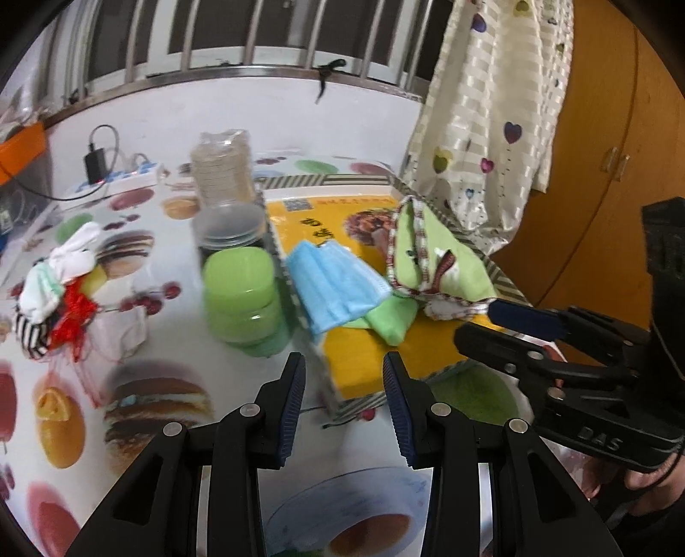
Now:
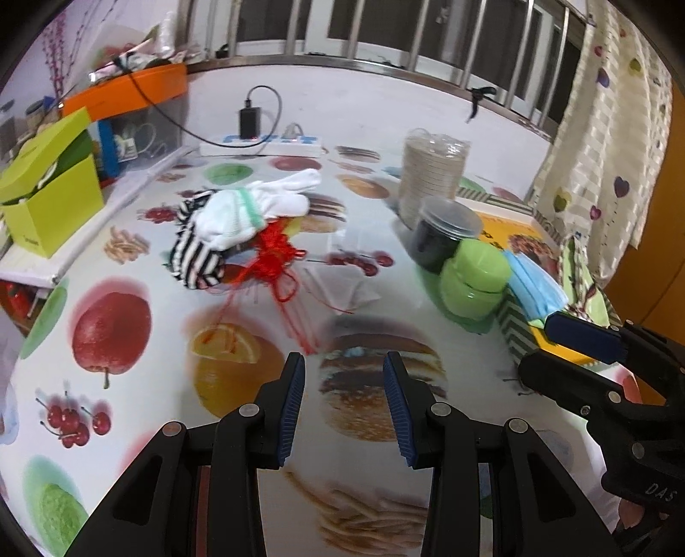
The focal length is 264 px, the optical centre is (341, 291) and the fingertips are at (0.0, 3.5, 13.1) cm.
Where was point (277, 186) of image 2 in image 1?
[64, 251]
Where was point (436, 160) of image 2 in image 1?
[207, 164]
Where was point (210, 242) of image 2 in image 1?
[32, 317]
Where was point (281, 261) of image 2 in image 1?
[78, 321]
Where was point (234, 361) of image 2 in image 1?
[57, 420]
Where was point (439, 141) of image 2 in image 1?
[213, 141]
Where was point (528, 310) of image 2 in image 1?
[317, 318]
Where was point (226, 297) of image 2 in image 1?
[52, 364]
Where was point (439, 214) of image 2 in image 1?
[204, 226]
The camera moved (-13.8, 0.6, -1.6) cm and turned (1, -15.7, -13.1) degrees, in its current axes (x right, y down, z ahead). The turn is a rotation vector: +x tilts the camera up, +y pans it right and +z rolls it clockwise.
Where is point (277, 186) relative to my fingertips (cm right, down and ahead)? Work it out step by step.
In image 1: (64, 251)
Lens distortion: too large to triangulate
Depth by eye ≈ 21.6 cm
Right of the camera ≈ -5.7 cm
Down from the camera ≈ -9.3 cm
From the fingertips = (right, down, depth) - fingertips = (-5.7, -9.3, 21.6) - (0.0, 3.5, 13.1) = (-5.7, -12.8, 8.5) cm
Would the fingertips close on that exact spot? no
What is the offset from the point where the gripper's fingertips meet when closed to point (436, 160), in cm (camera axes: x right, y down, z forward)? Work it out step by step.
In image 1: (207, 164)
Lens distortion: too large to triangulate
Depth by eye ≈ 24.4 cm
Right of the camera ≈ 10.2 cm
Down from the camera ≈ -14.0 cm
From the fingertips = (right, down, depth) - fingertips = (10.2, -14.0, 24.4) - (0.0, 3.5, 13.1) = (10.2, -17.5, 11.3) cm
Would the fingertips close on that exact spot? no
